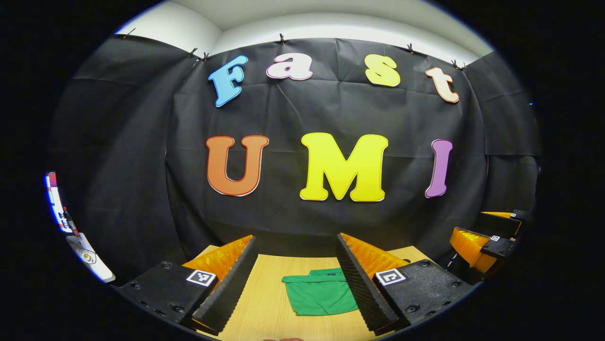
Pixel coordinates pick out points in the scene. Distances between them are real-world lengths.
Prompt: How much is the distance from point (310,199) to point (296,278)? Answer in a sentence.
Response: The actual distance between point (310,199) and point (296,278) is close to 290 millimetres.

Prompt: does point (377,184) sit further than 200 millimetres away from the lens
Response: yep

Prompt: depth from camera for point (372,150)
Answer in a sentence.
Response: Point (372,150) sits 358 millimetres from the camera.

